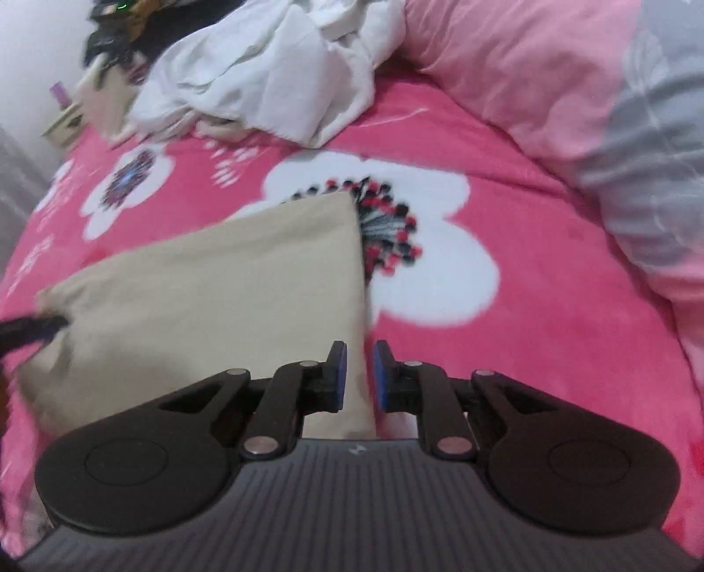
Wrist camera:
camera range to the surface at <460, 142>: 300 mm
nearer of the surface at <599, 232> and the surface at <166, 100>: the surface at <599, 232>
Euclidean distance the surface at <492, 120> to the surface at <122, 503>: 391 mm
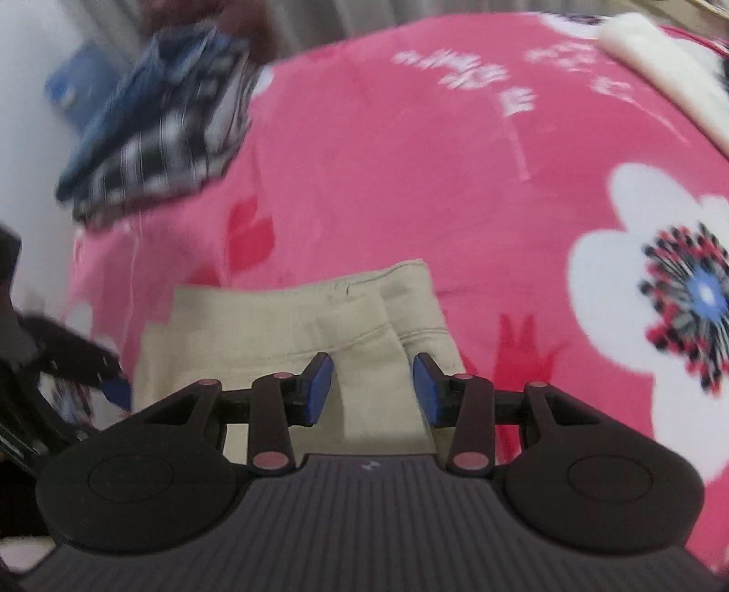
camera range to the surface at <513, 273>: 216 mm
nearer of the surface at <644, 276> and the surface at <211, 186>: the surface at <644, 276>
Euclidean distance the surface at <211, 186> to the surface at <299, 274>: 165 mm
